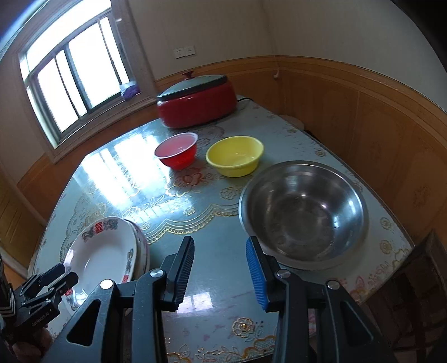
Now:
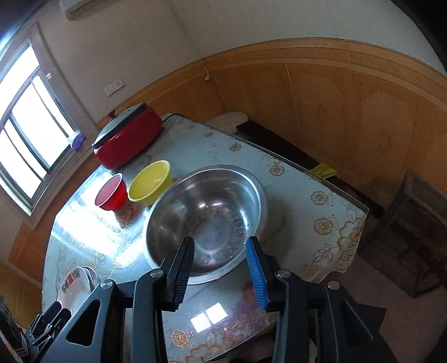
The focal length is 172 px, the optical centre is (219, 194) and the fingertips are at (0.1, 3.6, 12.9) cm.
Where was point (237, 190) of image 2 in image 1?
[336, 194]
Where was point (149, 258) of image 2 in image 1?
[242, 226]
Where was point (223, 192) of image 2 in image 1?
[320, 191]
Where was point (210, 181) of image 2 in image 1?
[314, 177]
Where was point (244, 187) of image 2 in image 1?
[346, 194]
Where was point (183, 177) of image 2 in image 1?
[285, 163]
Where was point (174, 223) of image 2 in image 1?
[266, 203]
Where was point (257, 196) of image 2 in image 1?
[360, 207]
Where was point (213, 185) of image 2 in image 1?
[314, 181]
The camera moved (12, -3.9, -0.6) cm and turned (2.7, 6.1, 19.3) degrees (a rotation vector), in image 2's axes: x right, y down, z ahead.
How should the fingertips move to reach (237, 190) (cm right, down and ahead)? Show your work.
Match in image 1: (336, 194)
Lens distortion: too large to triangulate
Depth ≈ 24.5 cm
Right of the camera = (x - centre x) × depth / focal length = (237 - 219) × 24.5 / 172 = 2.6 cm
Down from the camera = (y - centre y) × depth / focal length = (190 - 194) × 24.5 / 172 = -0.6 cm
From the fingertips = (right, down, depth) - fingertips = (2.6, -0.6, 24.5) - (0.1, 3.6, 12.9) = (2.5, -4.2, 11.6) cm
Would closing now pinch that exact spot? no
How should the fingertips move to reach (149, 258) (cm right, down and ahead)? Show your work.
Match in image 1: (242, 226)
Lens distortion: too large to triangulate
Depth ≈ 19.7 cm
Right of the camera ≈ -9.1 cm
Down from the camera ≈ 8.1 cm
From the fingertips = (right, down, depth) - fingertips = (-9.1, 8.1, 19.7) - (0.1, 3.6, 12.9) = (-9.2, 4.5, 6.8) cm
Would closing now pinch that exact spot? no
